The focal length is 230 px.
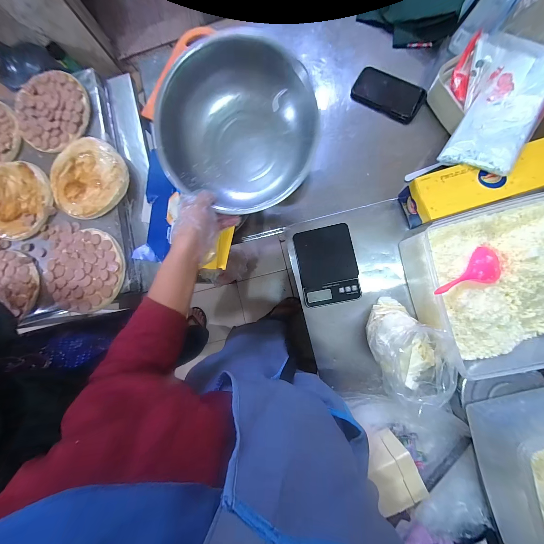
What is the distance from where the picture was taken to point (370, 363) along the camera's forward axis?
51.7cm

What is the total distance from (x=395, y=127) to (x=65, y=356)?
93.5 centimetres

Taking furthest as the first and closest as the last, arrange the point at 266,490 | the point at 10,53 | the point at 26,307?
the point at 10,53 → the point at 26,307 → the point at 266,490

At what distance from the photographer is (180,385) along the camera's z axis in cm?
26.7

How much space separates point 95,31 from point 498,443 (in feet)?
7.070

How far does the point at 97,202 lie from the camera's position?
21.60 inches

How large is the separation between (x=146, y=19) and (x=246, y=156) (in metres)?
1.558

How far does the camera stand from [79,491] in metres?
0.123

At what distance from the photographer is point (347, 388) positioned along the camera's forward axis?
0.519 meters

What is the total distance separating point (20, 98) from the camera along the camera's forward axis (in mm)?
581

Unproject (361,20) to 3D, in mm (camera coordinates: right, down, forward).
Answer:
(234, -654, 601)

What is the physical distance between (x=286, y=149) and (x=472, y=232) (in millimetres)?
382

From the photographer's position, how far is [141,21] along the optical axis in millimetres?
1269

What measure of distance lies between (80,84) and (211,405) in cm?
80.5

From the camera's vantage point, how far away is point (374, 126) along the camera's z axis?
0.590 m

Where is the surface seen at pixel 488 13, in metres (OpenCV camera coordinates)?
(0.477, -0.571, 0.510)

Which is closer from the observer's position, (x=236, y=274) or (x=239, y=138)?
(x=239, y=138)

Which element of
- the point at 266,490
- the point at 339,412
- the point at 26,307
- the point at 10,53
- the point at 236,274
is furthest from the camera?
the point at 10,53

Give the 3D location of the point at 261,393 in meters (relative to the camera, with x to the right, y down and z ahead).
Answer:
(-0.014, 0.152, 0.288)

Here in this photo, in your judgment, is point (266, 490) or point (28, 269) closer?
point (266, 490)

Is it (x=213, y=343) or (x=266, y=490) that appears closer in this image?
(x=266, y=490)

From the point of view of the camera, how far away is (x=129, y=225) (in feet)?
1.956

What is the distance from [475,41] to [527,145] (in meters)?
0.258
